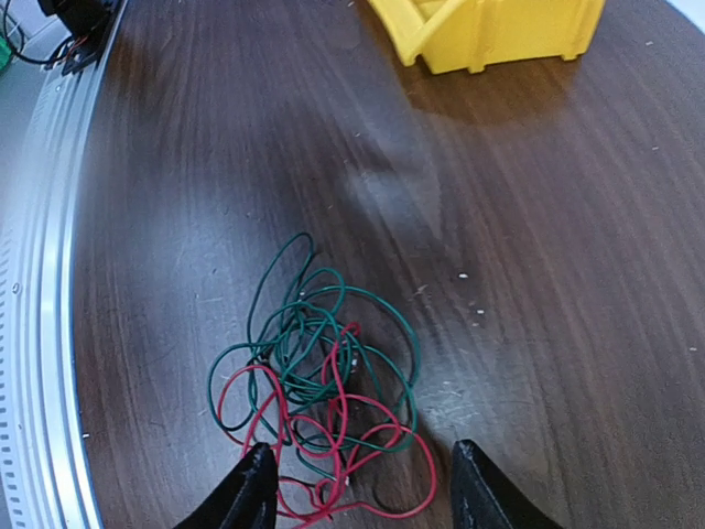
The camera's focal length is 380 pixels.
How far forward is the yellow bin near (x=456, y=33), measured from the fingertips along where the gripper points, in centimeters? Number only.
19.3
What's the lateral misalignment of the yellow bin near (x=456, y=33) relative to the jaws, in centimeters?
right 6.4
